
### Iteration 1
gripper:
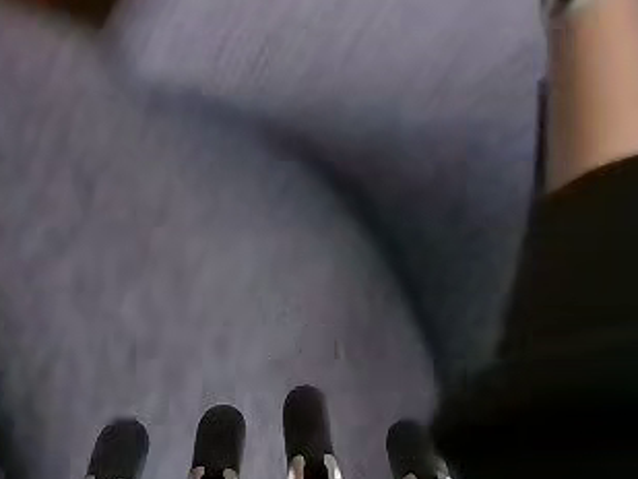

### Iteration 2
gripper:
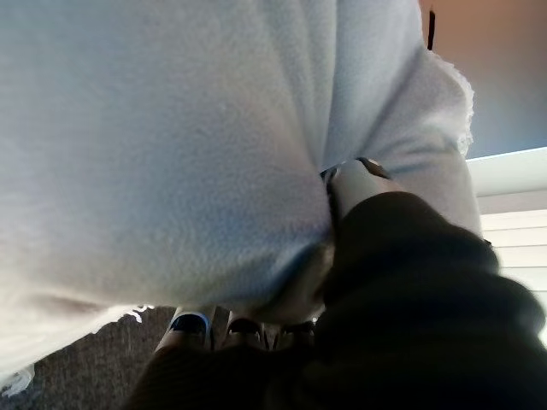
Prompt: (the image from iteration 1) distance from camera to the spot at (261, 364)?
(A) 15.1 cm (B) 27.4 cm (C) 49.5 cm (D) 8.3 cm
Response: (C) 49.5 cm

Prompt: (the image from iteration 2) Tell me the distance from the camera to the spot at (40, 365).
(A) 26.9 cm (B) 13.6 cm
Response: (A) 26.9 cm

